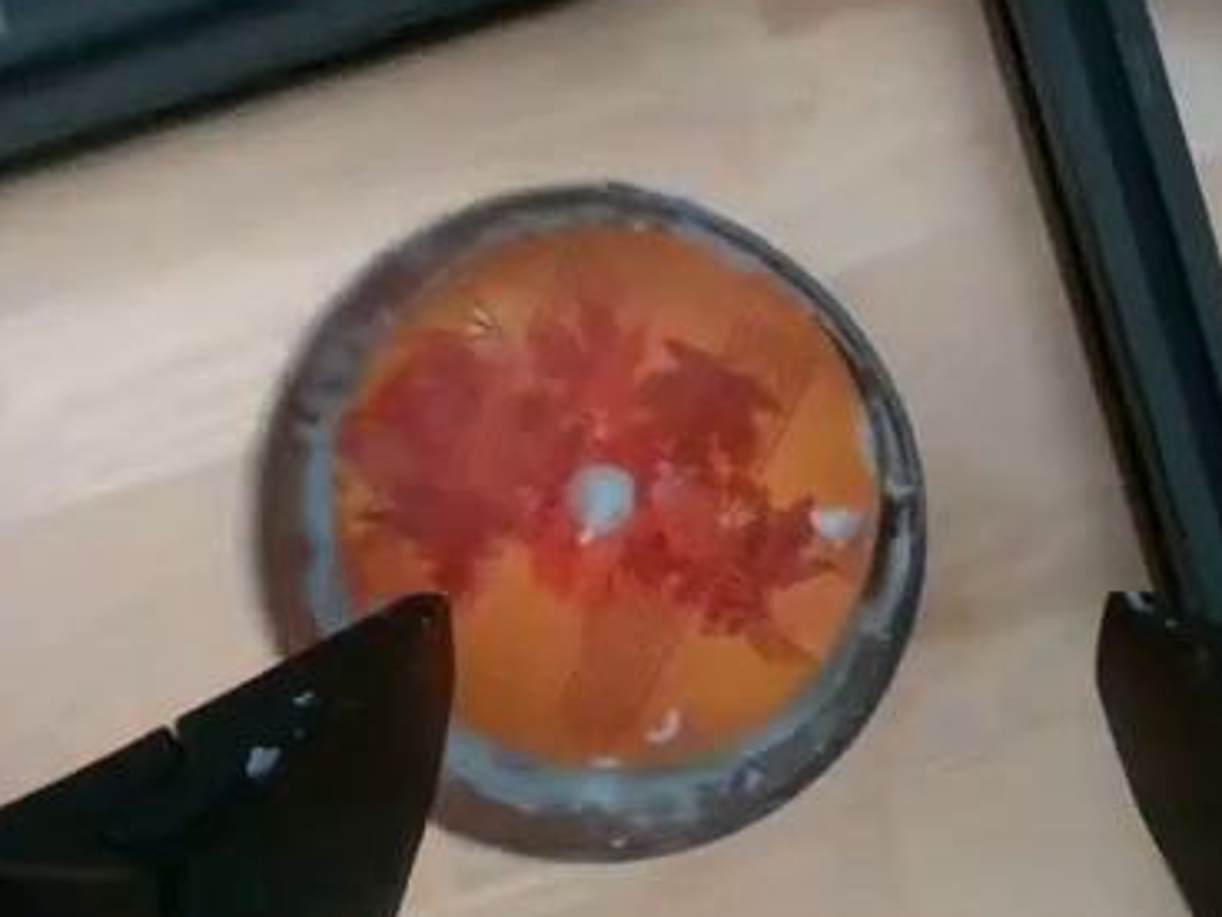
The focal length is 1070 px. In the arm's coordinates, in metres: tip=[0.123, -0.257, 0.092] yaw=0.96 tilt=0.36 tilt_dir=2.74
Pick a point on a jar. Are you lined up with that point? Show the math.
Jar: at (589, 506)
Going straight down, the gripper lands at: (766, 607)
Offset right in the image: about -0.021 m
Offset up in the image: about 0.012 m
Image right, in the arm's axes = (cos(yaw), sin(yaw)) = (cos(0.96), sin(0.96)) = (0.574, 0.819)
Image up, in the arm's axes = (-sin(yaw), cos(yaw)) = (-0.819, 0.574)
Move = offset right * image right + offset up * image up = -0.021 * (0.574, 0.819) + 0.012 * (-0.819, 0.574) = (-0.022, -0.010) m
Goal = tip + move = (0.123, -0.257) + (-0.022, -0.010) = (0.101, -0.267) m
Distance to move = sqrt((-0.022)^2 + (-0.010)^2) = 0.024 m
Lined up (within 0.02 m)? 0.024 >= 0.02, so no
